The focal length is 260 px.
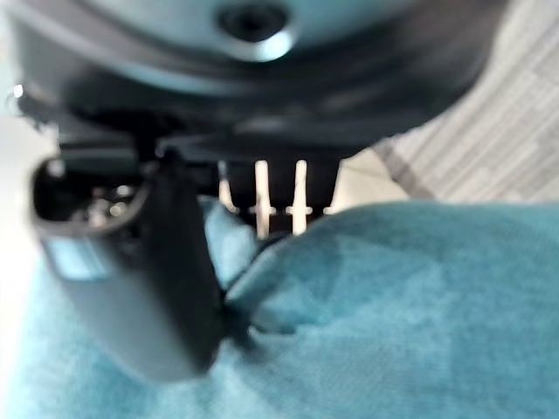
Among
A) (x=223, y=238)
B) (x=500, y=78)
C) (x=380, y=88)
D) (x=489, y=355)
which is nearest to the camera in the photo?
(x=380, y=88)

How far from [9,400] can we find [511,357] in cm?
15.2

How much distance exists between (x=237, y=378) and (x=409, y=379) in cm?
5.3

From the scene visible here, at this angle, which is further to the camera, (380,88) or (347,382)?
(347,382)

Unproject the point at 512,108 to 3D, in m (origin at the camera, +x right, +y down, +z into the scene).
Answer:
(0.582, -0.273, 0.654)

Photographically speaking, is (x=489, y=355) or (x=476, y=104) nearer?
(x=489, y=355)

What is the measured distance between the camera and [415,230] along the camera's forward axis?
0.091 meters

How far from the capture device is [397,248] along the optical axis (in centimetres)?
8.9

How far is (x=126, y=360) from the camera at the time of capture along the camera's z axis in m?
0.076

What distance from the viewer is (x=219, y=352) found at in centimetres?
9.3

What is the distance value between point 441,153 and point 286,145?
0.924 m

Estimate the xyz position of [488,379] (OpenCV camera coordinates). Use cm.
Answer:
(5.8, 4.5, 7.2)

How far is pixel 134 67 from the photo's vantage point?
0.046 meters

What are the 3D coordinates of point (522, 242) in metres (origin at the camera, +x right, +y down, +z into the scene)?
(0.077, 0.008, 0.083)

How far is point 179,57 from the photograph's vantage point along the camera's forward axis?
47 millimetres

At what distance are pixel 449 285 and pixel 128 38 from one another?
3.97 inches

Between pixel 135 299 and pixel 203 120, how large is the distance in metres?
0.045

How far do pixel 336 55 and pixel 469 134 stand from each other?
0.914 m

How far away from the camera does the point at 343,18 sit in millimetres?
43

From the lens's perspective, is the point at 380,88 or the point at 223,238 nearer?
the point at 380,88

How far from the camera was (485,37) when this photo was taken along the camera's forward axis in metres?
0.050

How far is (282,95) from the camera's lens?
2.04 inches

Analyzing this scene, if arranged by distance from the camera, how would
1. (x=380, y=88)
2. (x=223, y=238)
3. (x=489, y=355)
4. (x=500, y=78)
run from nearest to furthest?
(x=380, y=88) < (x=489, y=355) < (x=223, y=238) < (x=500, y=78)
